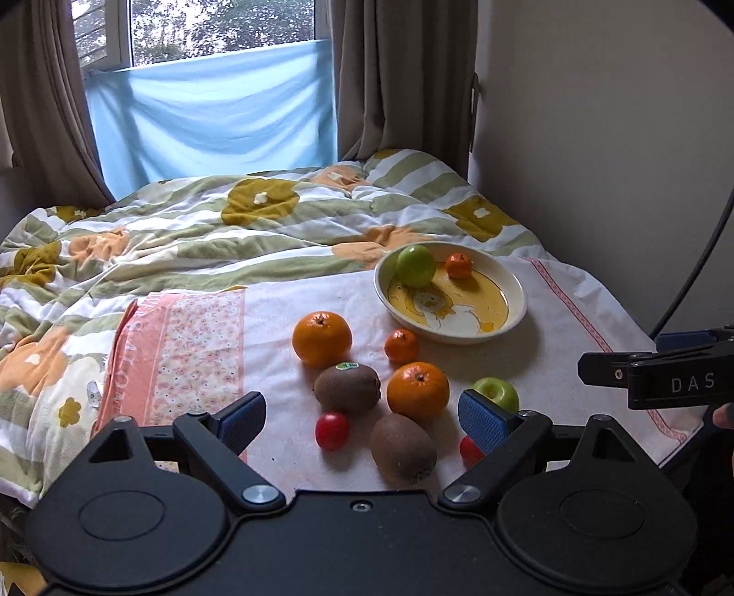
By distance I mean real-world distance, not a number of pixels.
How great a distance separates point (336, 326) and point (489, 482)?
0.290 meters

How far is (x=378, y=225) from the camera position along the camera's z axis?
3.066 feet

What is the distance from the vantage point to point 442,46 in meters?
1.067

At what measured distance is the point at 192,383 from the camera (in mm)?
341

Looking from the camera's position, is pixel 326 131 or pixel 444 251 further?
pixel 326 131

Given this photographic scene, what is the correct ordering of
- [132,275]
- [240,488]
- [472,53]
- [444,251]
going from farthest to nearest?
[472,53], [132,275], [444,251], [240,488]

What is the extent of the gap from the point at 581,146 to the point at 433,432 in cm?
103.0

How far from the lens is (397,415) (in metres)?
0.291

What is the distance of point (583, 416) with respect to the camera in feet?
1.016

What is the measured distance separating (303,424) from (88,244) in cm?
104.5

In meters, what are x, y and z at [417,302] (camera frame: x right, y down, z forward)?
(0.072, -0.020, 0.437)

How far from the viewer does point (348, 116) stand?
1.220 metres

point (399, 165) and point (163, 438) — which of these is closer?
point (163, 438)

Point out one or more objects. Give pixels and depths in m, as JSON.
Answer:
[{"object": "flowered quilt", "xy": [230, 239], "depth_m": 0.874}, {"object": "yellow duck plate", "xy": [516, 312], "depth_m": 0.397}, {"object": "green apple", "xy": [415, 266], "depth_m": 0.435}, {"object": "small mandarin", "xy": [459, 266], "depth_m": 0.459}]

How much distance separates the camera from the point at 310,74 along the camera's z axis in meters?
1.233

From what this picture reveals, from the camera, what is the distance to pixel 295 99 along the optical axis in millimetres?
1302

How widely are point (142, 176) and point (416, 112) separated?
50.76 inches

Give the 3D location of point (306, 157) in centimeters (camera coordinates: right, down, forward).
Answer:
(-26.1, -75.7, 147.9)
